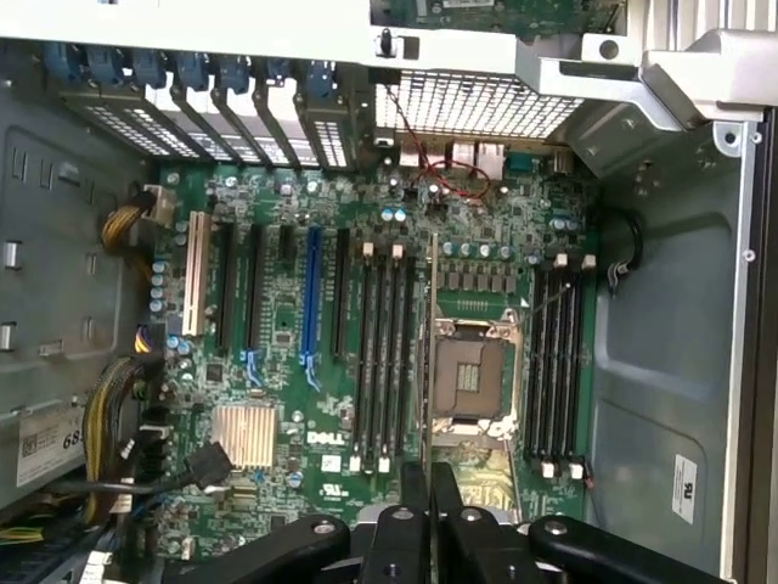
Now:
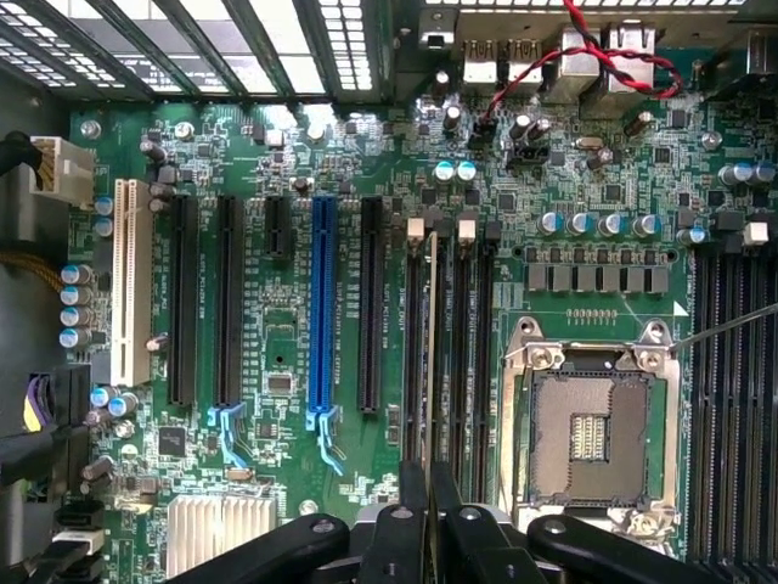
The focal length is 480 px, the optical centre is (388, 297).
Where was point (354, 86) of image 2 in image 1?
[335, 164]
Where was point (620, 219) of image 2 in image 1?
[489, 248]
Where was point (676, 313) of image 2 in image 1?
[522, 305]
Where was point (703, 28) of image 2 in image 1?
[532, 145]
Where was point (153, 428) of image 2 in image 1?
[203, 364]
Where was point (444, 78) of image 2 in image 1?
[388, 161]
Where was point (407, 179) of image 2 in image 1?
[366, 218]
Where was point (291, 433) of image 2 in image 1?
[289, 369]
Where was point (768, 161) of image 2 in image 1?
[577, 218]
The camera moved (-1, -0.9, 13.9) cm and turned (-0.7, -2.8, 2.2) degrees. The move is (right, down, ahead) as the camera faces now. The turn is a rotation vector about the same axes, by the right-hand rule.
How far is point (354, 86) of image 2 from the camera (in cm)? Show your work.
Match in image 1: (335, 164)
Lens distortion: small
Without the rotation = (335, 164) rotated by (0.7, 2.8, -2.2) degrees = (353, 160)
Disparity in y = 160 - 86 = 74 px
Pixels from centre = 160 - 297 = -137 px
Depth = (focal length * move down - pixels from centre * move ahead) / disparity = (480 * (-0.9) - (-137) * 13.9) / 74 = (-432 - (-1904.3)) / 74 = 1472.3 / 74 = 19.9 cm
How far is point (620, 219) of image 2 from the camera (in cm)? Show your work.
Match in image 1: (489, 248)
Lens distortion: small
Without the rotation = (489, 248) rotated by (0.7, 2.8, -2.2) degrees = (512, 237)
Disparity in x = 512 - 620 = -108 px
Pixels from centre = 512 - 388 = 124 px
Depth = (focal length * move right - pixels from centre * move ahead) / disparity = (480 * (-1) - 124 * 13.9) / (-108) = (-480 - 1723.6) / (-108) = -2203.6 / (-108) = 20.4 cm
